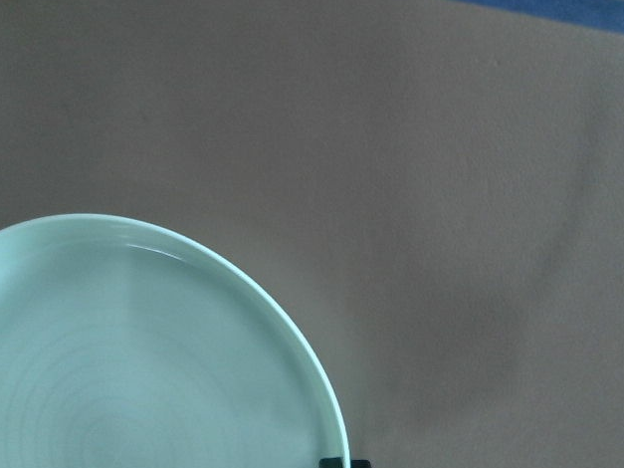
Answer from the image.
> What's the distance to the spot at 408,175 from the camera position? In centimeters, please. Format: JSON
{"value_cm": 16.4}
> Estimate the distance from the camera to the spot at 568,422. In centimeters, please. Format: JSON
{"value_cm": 15.8}
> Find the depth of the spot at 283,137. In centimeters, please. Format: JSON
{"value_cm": 17.2}
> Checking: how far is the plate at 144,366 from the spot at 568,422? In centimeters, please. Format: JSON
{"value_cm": 15.5}
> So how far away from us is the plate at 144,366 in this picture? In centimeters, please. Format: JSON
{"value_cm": 17.8}
